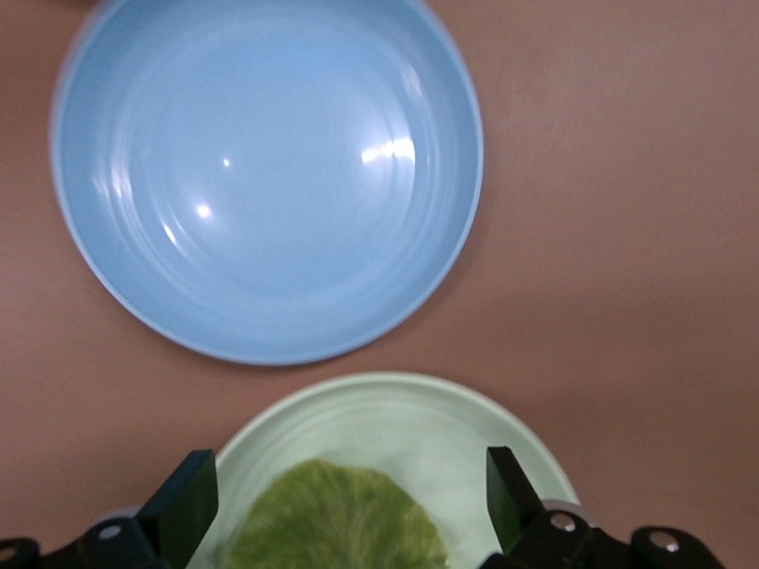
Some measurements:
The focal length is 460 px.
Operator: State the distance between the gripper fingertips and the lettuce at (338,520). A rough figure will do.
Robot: about 7 centimetres
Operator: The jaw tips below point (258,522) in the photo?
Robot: no
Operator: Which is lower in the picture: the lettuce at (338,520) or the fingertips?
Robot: the lettuce at (338,520)
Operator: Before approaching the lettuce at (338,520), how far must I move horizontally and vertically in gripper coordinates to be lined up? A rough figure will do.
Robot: left 1 centimetre and down 6 centimetres
